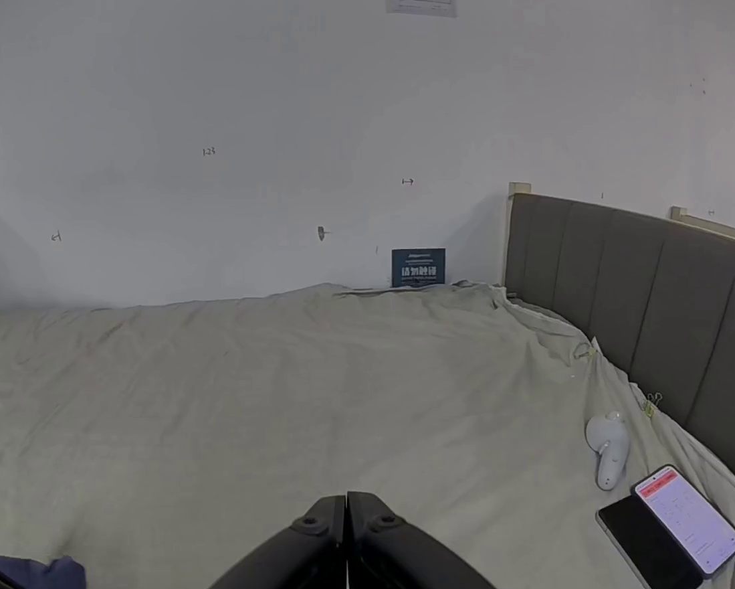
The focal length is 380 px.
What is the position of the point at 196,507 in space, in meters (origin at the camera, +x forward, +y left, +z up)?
(0.367, 0.200, -0.246)

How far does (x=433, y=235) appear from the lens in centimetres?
122.1

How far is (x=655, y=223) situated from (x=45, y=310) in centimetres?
177.4

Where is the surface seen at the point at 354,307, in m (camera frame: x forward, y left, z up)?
(1.005, 0.035, -0.034)

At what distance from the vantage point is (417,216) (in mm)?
1198

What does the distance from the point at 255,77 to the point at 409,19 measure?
512mm

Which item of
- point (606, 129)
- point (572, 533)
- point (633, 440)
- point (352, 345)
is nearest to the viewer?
point (572, 533)

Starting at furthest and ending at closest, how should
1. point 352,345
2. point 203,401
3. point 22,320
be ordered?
1. point 22,320
2. point 352,345
3. point 203,401

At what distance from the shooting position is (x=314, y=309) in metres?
1.00

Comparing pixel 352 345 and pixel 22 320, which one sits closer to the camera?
pixel 352 345

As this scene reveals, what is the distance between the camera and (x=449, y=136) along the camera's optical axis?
44.48 inches

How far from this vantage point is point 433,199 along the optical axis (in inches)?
46.71

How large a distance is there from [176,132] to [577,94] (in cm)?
134.7

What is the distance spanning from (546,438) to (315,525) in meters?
0.49

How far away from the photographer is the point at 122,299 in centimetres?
116.8

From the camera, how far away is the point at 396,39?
102.2 cm

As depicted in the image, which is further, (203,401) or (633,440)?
(203,401)

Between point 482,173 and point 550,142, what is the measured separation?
0.931ft

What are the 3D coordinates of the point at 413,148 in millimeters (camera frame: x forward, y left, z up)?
(1134, -145, 455)

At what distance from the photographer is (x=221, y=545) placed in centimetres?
32.2

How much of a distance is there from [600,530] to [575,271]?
1.875 ft

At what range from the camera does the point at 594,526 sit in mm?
326

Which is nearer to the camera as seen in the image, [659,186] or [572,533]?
[572,533]
